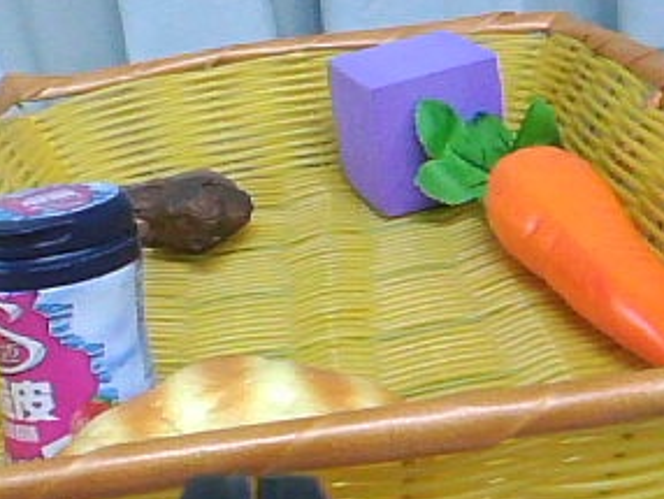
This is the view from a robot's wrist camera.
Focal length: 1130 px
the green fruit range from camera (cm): Green fruit not found.
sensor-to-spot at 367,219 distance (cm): 46.8
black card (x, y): No black card visible.
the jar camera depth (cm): 28.1
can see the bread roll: Yes.
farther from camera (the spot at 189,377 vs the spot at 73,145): spot at 73,145
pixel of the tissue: Tissue not found.
